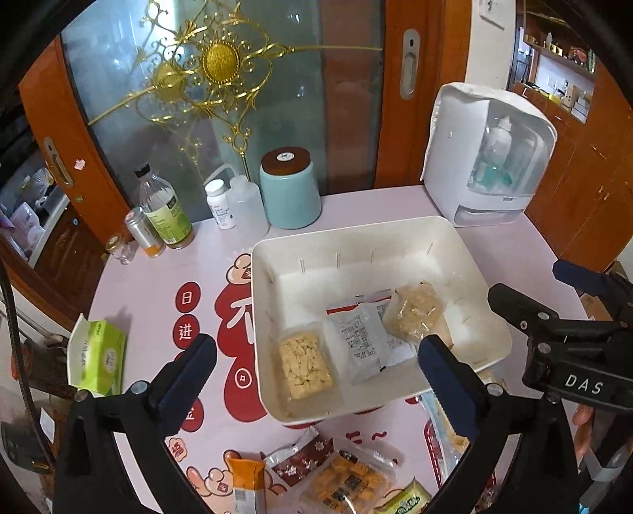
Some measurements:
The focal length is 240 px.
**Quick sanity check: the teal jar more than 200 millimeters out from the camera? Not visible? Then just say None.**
Yes.

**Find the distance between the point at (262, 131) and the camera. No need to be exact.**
Maybe 417 millimeters.

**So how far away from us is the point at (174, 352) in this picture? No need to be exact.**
Depth: 333 millimeters.

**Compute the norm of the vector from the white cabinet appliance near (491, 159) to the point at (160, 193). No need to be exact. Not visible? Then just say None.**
About 623 millimeters.

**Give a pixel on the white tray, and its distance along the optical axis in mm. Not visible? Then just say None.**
(355, 240), 368 millimeters

